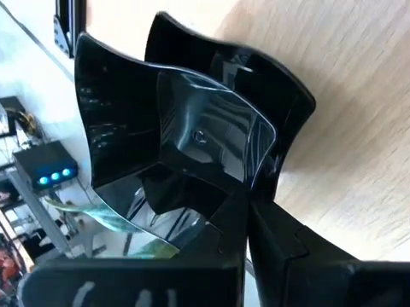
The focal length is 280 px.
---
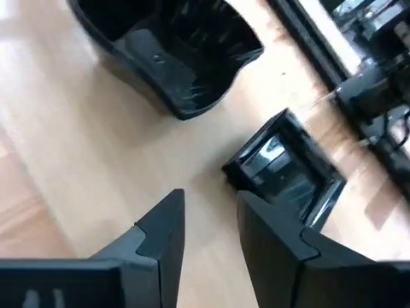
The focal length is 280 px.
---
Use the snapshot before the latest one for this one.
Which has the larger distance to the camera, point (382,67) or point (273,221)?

Seen from the camera, of point (382,67) and point (273,221) the further one is point (382,67).

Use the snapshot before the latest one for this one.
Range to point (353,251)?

From the look of it, point (353,251) is 13.7 centimetres from the camera.

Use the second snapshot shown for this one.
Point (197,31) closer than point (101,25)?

no

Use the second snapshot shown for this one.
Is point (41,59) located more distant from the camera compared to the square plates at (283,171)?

no

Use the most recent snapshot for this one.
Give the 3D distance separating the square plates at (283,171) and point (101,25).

The distance separating the square plates at (283,171) and point (101,25) is roughly 13.7 centimetres.

